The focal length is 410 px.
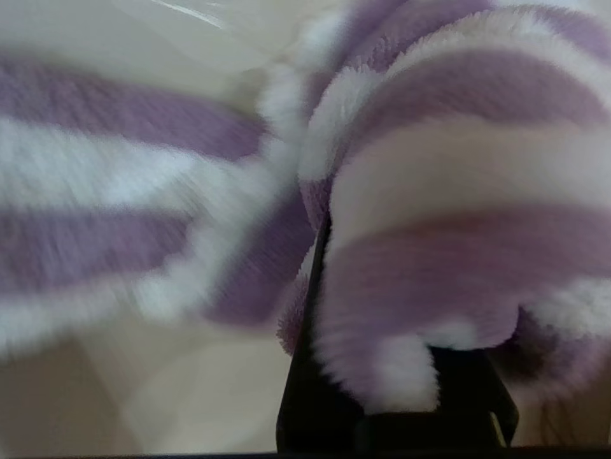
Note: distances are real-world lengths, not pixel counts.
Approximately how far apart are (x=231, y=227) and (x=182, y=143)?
3.5cm

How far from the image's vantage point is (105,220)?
0.480 feet

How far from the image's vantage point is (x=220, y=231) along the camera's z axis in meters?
0.16

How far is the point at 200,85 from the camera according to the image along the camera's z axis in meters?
0.15

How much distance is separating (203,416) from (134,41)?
0.550 ft

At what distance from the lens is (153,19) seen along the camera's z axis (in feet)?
0.47

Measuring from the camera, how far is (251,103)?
0.15m

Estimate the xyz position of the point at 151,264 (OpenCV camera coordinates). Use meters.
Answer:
(-0.058, 0.013, 0.160)

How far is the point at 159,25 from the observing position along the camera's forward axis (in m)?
0.14

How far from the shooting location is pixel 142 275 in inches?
6.33

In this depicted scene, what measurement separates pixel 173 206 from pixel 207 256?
23mm

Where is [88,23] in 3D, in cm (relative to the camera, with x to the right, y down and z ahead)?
(-7.1, -6.8, 14.0)

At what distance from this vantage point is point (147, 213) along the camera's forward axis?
0.15 metres

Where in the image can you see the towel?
(469,190)
